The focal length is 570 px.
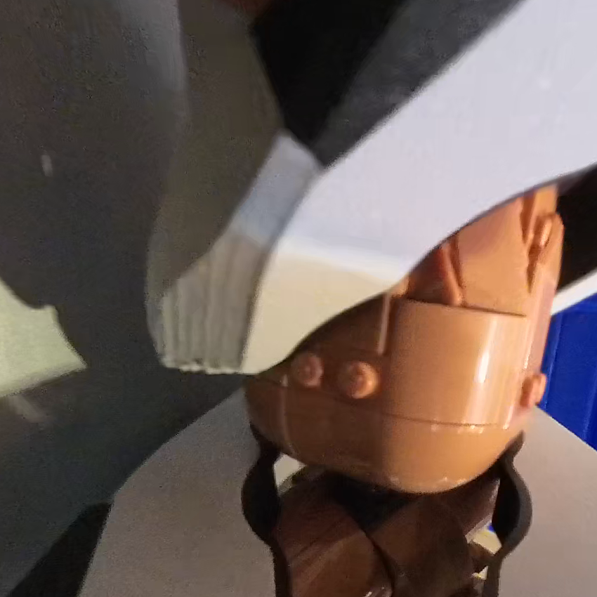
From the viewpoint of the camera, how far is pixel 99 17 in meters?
0.124

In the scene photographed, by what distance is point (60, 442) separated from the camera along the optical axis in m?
0.120

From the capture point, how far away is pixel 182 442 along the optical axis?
0.356 feet

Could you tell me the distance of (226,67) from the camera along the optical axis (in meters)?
0.059

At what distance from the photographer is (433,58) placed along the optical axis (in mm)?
44

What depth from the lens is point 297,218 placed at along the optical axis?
57 mm
